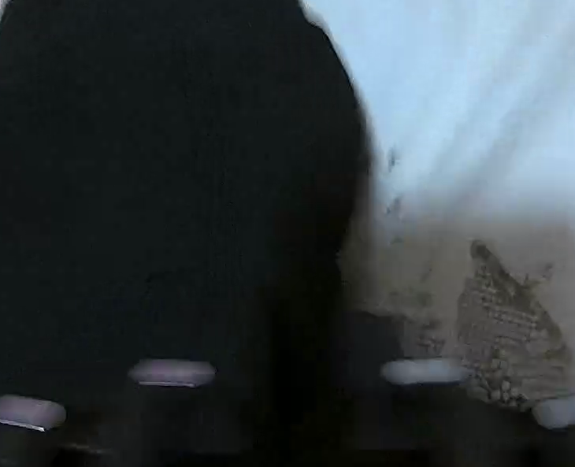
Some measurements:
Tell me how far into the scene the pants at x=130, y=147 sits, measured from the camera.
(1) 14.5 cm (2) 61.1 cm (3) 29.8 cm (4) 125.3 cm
1
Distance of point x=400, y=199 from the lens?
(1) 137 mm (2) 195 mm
1
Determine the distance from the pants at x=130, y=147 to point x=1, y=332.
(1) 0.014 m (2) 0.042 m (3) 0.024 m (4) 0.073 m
4
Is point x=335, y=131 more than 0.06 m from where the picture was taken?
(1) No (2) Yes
2
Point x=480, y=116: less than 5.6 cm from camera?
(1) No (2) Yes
1
